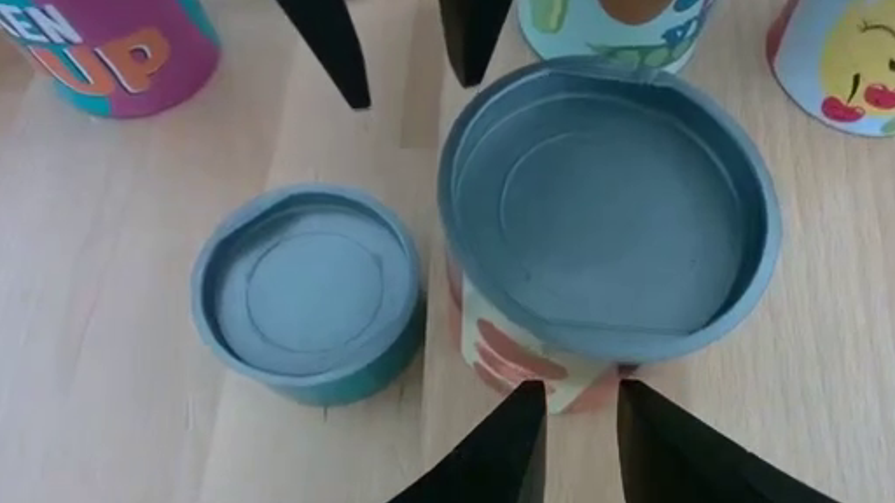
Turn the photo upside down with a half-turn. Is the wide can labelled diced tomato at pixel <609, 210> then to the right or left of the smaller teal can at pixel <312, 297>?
left

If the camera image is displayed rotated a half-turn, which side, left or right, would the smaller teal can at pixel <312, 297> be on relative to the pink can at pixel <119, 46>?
left

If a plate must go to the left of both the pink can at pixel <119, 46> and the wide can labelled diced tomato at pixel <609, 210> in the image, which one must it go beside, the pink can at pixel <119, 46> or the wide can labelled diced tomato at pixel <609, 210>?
the pink can

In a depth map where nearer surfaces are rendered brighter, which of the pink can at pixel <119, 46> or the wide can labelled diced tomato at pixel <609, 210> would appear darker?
the pink can

